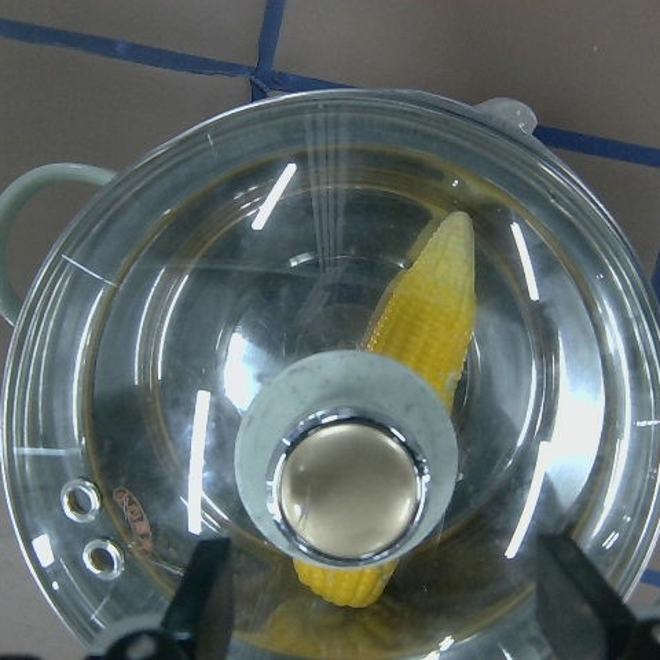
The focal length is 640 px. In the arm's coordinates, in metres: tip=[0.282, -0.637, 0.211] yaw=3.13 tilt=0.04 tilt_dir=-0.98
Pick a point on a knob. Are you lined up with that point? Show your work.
Knob: pixel (351, 487)
Where the gripper would land: (380, 542)
Offset right in the picture ≈ -0.008 m
Offset up in the picture ≈ 0.016 m
Picture right, in the arm's axes = (cos(yaw), sin(yaw)) = (cos(3.13), sin(3.13)) = (-1.000, 0.012)
Picture up, in the arm's axes = (-sin(yaw), cos(yaw)) = (-0.012, -1.000)
Move = offset right × picture right + offset up × picture up = -0.008 × (-1.000, 0.012) + 0.016 × (-0.012, -1.000) = (0.008, -0.016) m
Target = tip + move = (0.282, -0.637) + (0.008, -0.016) = (0.290, -0.653) m
Length of the move = √(0.008² + (-0.016)²) = 0.018 m
Lined up (within 0.02 m)? 0.018 < 0.02, so yes
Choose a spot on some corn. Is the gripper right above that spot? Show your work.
Corn: pixel (433, 311)
Where the gripper would land: (380, 542)
Offset right in the picture ≈ 0.027 m
Offset up in the picture ≈ 0.059 m
Picture right, in the arm's axes = (cos(yaw), sin(yaw)) = (cos(3.13), sin(3.13)) = (-1.000, 0.012)
Picture up, in the arm's axes = (-sin(yaw), cos(yaw)) = (-0.012, -1.000)
Move = offset right × picture right + offset up × picture up = 0.027 × (-1.000, 0.012) + 0.059 × (-0.012, -1.000) = (-0.028, -0.059) m
Target = tip + move = (0.282, -0.637) + (-0.028, -0.059) = (0.254, -0.696) m
Length of the move = √((-0.028)² + (-0.059)²) = 0.065 m
Lined up (within 0.02 m)? 0.065 ≥ 0.02, so no
